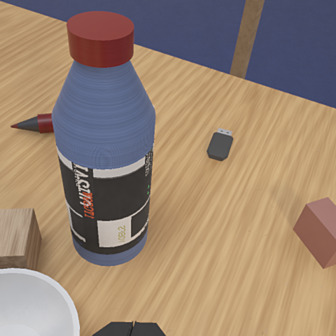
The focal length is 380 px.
What distance is the block near (2, 240) from the camera at? Answer: 23.0 cm
For the plug near (220, 145) and the bottle near (105, 140), whose distance to the camera is larger? Answer: the plug
Camera distance of the point at (326, 135)? Answer: 39.0 cm
So how far is the block near (2, 240) from the point at (161, 40)? Answer: 236.4 cm
i need the depth for the point at (161, 40) Answer: 242.8 cm
Could you work out the distance between the bottle near (105, 140) and the plug near (220, 145)? Answer: 18.8 cm
